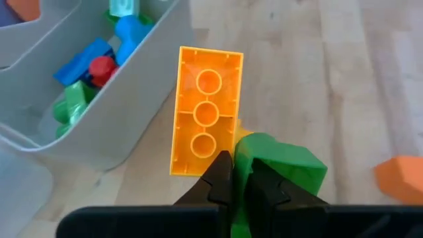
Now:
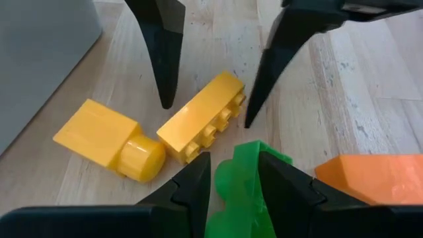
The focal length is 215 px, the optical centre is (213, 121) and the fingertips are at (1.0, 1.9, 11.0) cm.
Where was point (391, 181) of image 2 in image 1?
out of view
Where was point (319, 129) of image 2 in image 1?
[379, 134]
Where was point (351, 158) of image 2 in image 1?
[409, 159]
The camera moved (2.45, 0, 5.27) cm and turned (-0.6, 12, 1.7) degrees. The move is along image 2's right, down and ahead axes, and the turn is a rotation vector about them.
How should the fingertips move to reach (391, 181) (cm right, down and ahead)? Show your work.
Same point in image 1: out of view, so can't triangulate
Depth ≈ 12.2 cm
Right of the camera ≈ 10.3 cm
Down from the camera ≈ 3.5 cm
Offset = (right, down, depth) - fingertips = (10.3, 3.5, 12.2) - (1.0, 1.9, 11.0) = (9.3, 1.6, 1.2) cm
Between the fingers? no
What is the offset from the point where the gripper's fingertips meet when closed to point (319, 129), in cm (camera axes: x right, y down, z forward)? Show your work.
Same point in image 1: (379, 134)
Lens distortion: small
With the camera's turn undone = (379, 134) rotated by (0.6, -12, -1.7) degrees = (317, 127)
Disparity in x = 317 - 319 = -2 px, too small to triangulate
Depth ≈ 17.1 cm
Right of the camera = (x - centre x) * depth / focal length = (319 - 213) * 17.1 / 215 = 8.4 cm
Down from the camera = (y - centre y) * depth / focal length = (129 - 121) * 17.1 / 215 = 0.6 cm
Offset = (right, down, depth) - fingertips = (8.4, 0.6, 17.1) - (1.0, 1.9, 11.0) = (7.4, -1.3, 6.1) cm
Between the fingers? no
